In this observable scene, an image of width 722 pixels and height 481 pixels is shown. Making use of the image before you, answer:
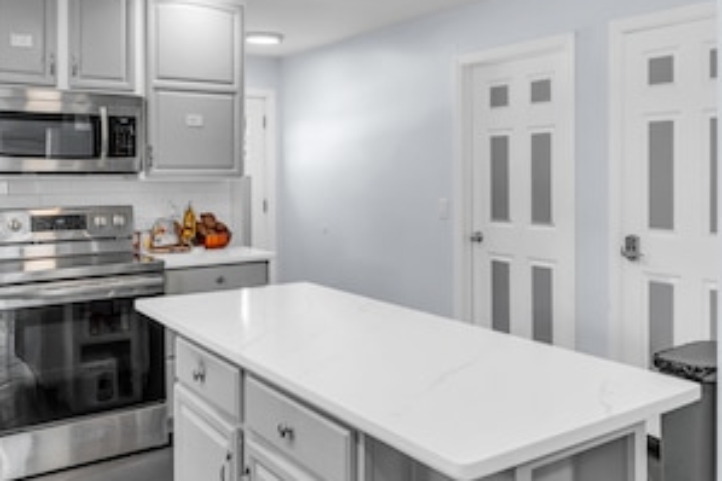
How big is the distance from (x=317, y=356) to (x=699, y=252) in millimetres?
2222

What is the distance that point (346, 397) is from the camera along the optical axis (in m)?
1.51

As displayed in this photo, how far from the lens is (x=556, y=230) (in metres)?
3.98

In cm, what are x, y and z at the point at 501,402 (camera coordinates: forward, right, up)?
(147, 28, -31)

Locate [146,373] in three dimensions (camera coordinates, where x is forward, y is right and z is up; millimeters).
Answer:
(3744, -1043, -635)

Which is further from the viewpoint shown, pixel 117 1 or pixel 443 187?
pixel 443 187

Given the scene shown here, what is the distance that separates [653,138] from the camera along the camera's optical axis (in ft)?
11.3

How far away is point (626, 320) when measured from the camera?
365cm

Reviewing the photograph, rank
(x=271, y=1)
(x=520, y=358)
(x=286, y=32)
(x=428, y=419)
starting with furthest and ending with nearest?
(x=286, y=32)
(x=271, y=1)
(x=520, y=358)
(x=428, y=419)

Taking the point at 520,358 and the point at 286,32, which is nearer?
the point at 520,358

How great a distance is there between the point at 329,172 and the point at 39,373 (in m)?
2.83

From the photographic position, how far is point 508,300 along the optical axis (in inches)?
172

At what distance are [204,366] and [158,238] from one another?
2.26 metres

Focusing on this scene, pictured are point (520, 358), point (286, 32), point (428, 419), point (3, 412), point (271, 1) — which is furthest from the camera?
point (286, 32)

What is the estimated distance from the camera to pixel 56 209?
3.93 metres

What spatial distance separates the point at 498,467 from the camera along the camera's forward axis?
3.97 feet

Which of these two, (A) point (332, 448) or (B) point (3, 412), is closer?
(A) point (332, 448)

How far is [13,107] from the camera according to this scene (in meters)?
3.54

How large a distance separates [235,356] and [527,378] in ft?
2.35

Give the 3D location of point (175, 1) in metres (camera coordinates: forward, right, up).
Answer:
(3.96, -1.01, 1.31)

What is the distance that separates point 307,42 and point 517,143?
2193 millimetres

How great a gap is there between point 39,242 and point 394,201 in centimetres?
226

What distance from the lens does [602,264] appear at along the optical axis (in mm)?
3735
